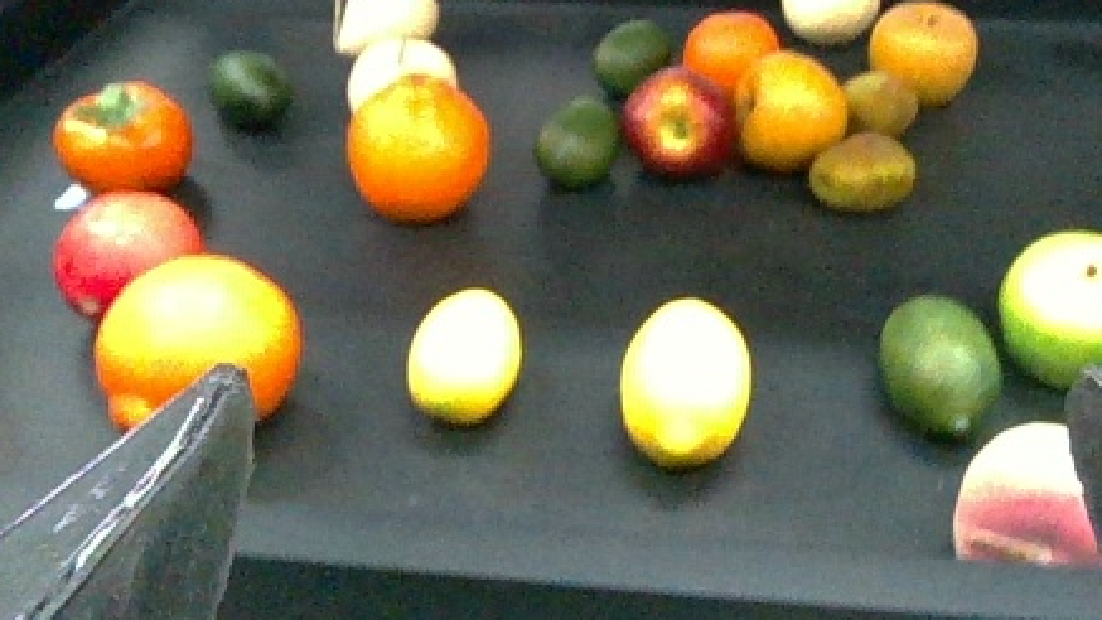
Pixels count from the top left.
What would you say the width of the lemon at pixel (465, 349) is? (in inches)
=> 2.3
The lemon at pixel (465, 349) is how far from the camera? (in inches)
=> 20.6
